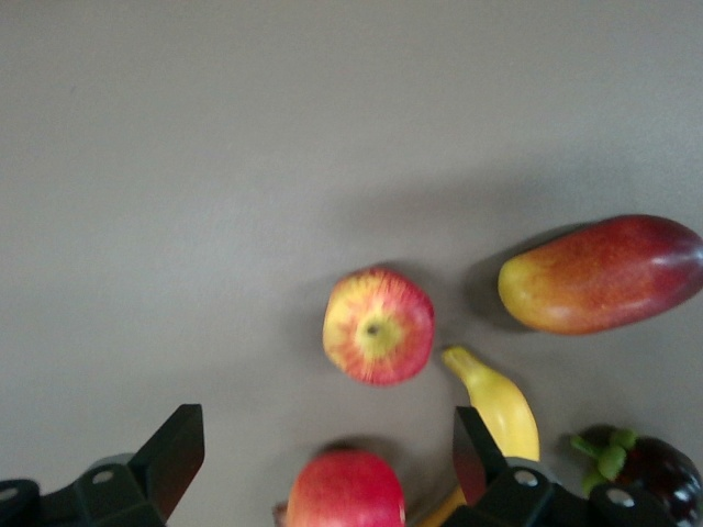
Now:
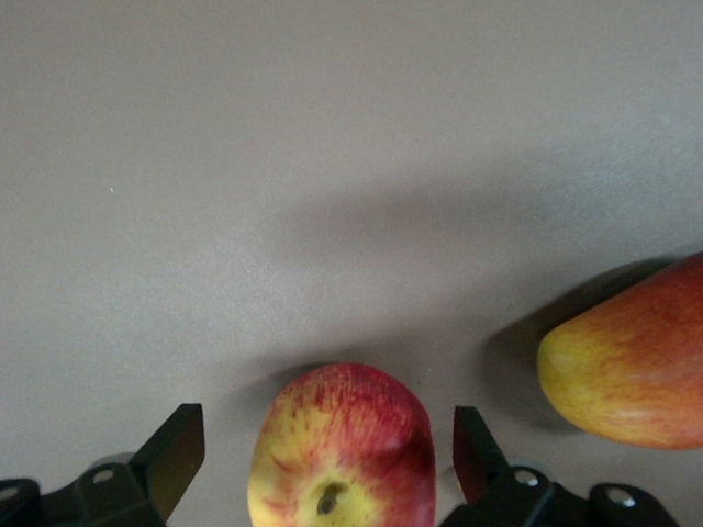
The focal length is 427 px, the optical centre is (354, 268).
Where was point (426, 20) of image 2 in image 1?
[451, 50]
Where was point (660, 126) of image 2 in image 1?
[598, 136]
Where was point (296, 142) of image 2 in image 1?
[357, 124]
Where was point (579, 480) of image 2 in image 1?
[520, 363]
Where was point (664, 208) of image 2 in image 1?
[594, 190]
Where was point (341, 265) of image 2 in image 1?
[379, 208]
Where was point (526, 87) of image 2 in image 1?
[513, 101]
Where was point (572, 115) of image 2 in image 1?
[541, 123]
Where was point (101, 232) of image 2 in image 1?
[222, 173]
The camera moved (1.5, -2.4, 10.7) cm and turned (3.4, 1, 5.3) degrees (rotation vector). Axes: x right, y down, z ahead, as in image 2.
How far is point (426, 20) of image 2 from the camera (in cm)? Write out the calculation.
In image 1: (451, 50)
Lens distortion: small
Corrected for the turn = (451, 50) rotated by (-3.4, -1, -5.3) degrees = (422, 74)
Disparity in y = 74 - 20 = 54 px
Pixels from centre = 74 - 268 = -194 px
Depth = (focal length · move down - pixels from centre · move ahead) / disparity = (427 · (-2.4) - (-194) · 10.7) / 54 = (-1024.8 - (-2075.8)) / 54 = 1051 / 54 = 19.5 cm
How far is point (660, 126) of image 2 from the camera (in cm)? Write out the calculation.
In image 1: (598, 136)
Lens distortion: small
Corrected for the turn = (598, 136) rotated by (-3.4, -1, -5.3) degrees = (572, 143)
Disparity in x = 572 - 660 = -88 px
Pixels from centre = 572 - 354 = 218 px
Depth = (focal length · move right - pixels from centre · move ahead) / disparity = (427 · 1.5 - 218 · 10.7) / (-88) = (640.5 - 2332.6) / (-88) = -1692.1 / (-88) = 19.2 cm
